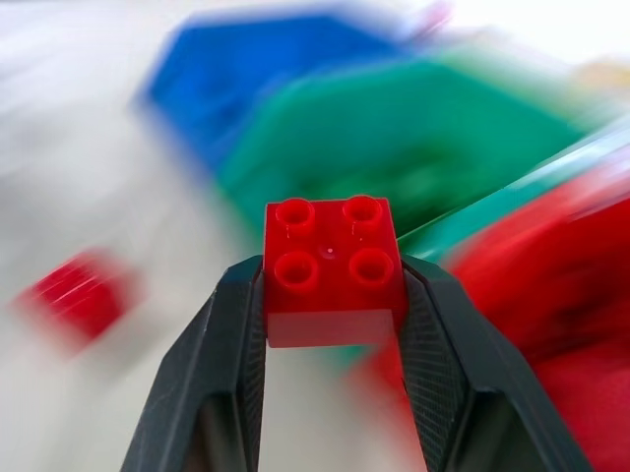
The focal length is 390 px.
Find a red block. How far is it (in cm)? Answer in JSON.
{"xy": [333, 270], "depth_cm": 8.8}
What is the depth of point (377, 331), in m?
0.089
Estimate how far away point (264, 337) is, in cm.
8.6
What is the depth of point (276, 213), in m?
0.096
